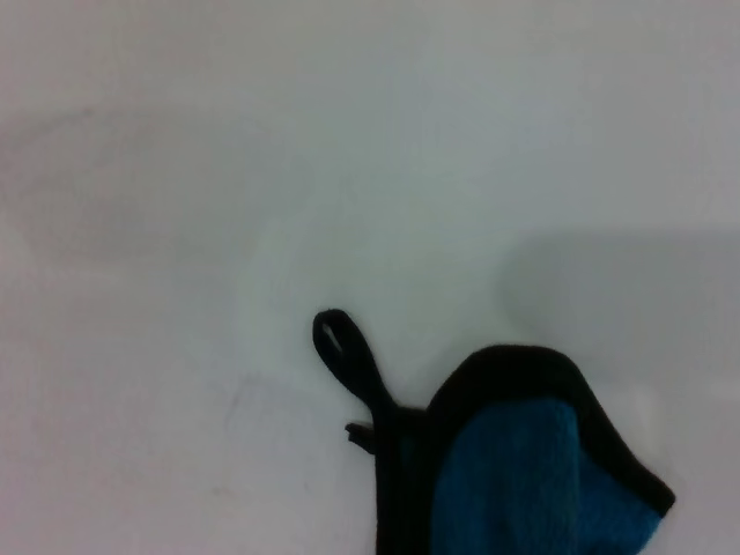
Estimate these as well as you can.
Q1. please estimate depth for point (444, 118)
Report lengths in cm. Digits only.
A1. 26.5

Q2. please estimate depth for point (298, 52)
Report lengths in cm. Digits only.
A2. 27.5

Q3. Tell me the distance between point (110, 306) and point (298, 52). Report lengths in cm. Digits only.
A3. 12.0

